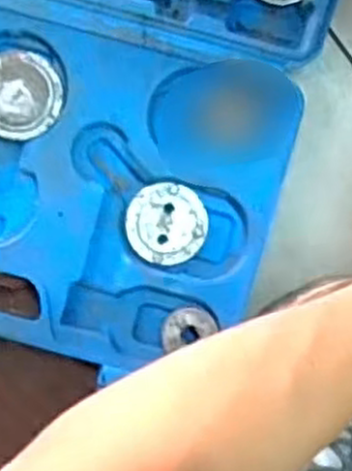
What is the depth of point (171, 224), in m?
0.48
